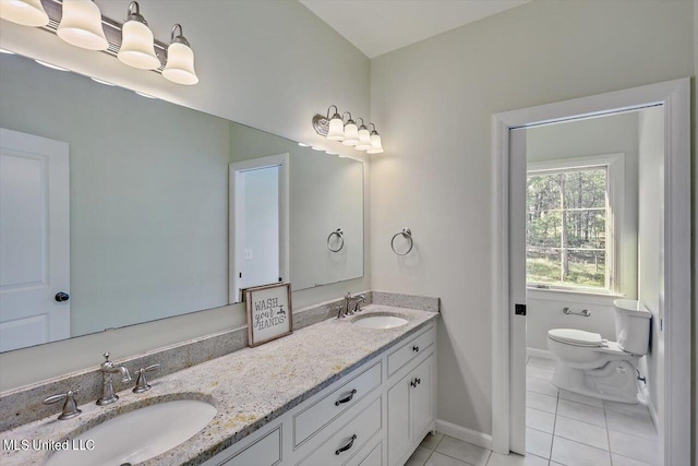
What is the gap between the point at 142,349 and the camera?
121cm

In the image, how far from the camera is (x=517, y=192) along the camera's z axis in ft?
6.48

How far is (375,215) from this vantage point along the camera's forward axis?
2.50 meters

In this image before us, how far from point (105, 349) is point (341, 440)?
0.95m

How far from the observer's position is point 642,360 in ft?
8.30

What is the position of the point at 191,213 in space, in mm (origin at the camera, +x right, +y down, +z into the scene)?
(-666, -83, 1387)

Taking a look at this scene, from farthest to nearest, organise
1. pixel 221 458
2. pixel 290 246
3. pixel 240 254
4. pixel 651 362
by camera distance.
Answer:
pixel 651 362, pixel 290 246, pixel 240 254, pixel 221 458

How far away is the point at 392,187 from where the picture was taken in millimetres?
2422

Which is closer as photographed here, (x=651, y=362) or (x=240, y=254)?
(x=240, y=254)

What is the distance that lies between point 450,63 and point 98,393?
2.47 m

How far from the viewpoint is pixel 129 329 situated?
1172 mm

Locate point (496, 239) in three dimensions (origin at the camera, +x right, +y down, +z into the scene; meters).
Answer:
(0.89, 0.04, 1.98)

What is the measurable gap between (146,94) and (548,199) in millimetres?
3549

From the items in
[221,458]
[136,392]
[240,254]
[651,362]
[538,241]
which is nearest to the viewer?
[221,458]

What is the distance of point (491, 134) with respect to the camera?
201 centimetres

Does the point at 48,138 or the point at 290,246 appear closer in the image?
the point at 48,138

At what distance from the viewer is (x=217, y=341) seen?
1421 mm

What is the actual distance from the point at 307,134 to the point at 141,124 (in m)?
0.93

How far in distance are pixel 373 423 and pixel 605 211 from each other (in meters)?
2.99

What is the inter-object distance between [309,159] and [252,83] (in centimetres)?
54

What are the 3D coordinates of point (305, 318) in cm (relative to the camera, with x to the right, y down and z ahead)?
(-25, 49, 189)

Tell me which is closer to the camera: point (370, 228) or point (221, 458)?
point (221, 458)

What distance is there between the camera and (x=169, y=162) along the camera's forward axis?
1.31m
